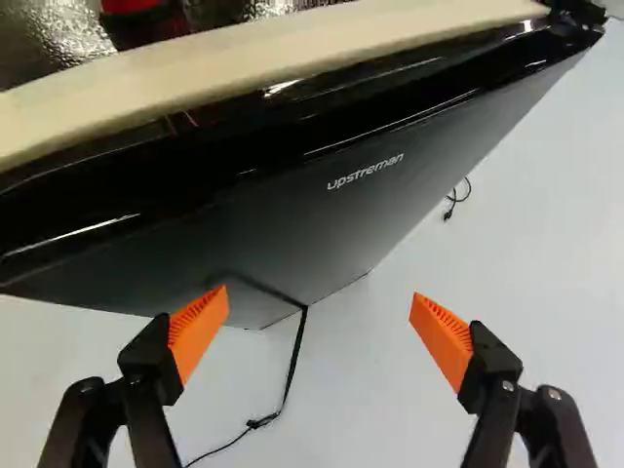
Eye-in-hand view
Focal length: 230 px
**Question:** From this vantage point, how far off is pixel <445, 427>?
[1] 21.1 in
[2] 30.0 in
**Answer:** [2] 30.0 in

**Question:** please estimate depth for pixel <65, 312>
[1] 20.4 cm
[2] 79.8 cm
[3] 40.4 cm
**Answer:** [2] 79.8 cm

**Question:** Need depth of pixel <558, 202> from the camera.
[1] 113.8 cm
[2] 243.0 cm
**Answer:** [1] 113.8 cm

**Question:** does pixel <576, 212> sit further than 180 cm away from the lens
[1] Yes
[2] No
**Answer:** [2] No

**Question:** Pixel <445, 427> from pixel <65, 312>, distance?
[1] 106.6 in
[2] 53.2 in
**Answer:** [2] 53.2 in

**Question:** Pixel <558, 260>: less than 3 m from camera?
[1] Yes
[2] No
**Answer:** [1] Yes

